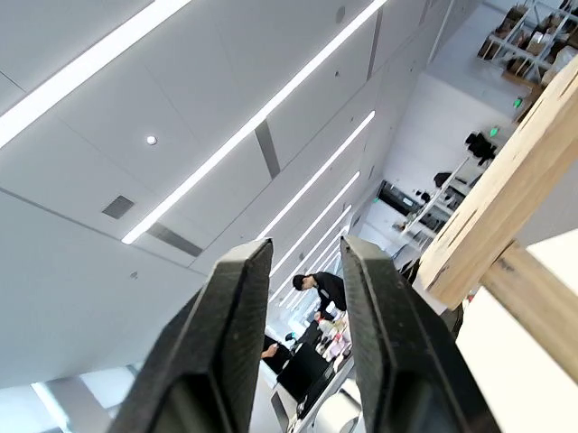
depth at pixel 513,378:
41.8 cm
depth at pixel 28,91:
117.8 cm
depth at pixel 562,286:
14.5 cm
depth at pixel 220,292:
6.5 cm
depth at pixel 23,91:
117.0 cm
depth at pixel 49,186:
147.1 cm
